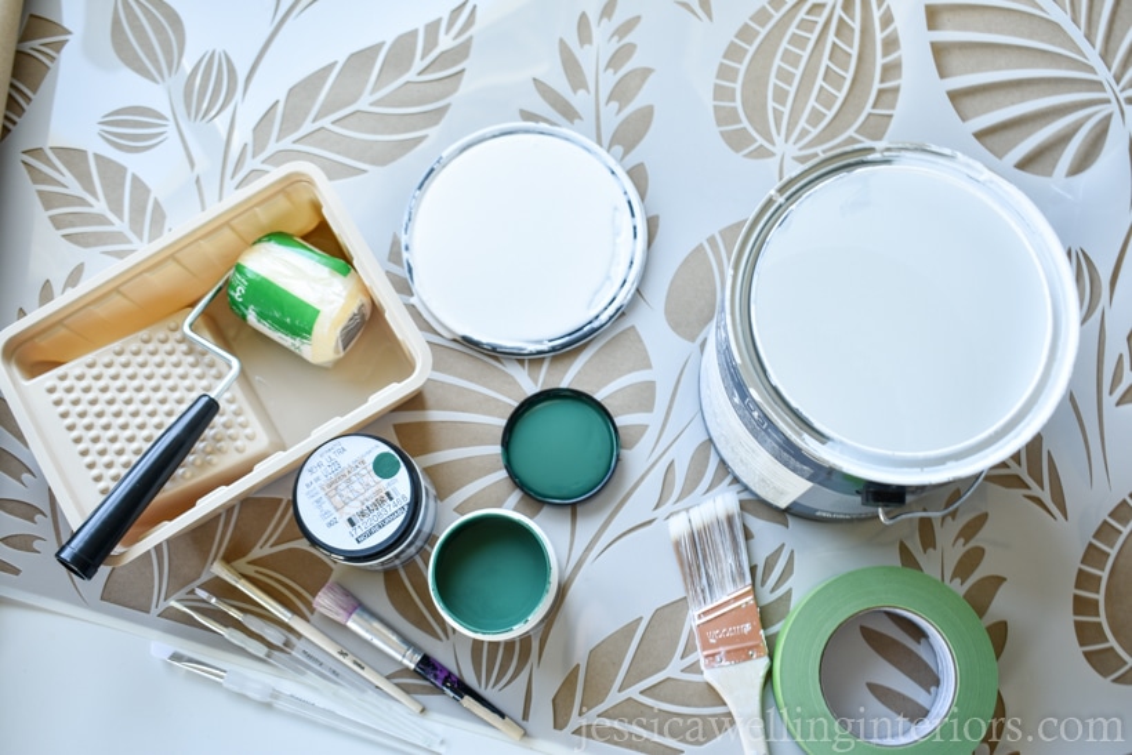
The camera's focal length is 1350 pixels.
Prompt: Is the small paint jar at x=365, y=503's width under 100 mm?
Response: Yes.

Prompt: Do you know how wide the paint roller is? Report lengths in millimetres.
Response: 88 mm.

Prompt: Before the grasp: does the small open paint can at x=885, y=333 fit within a 76 mm grip aperture?
Response: No.

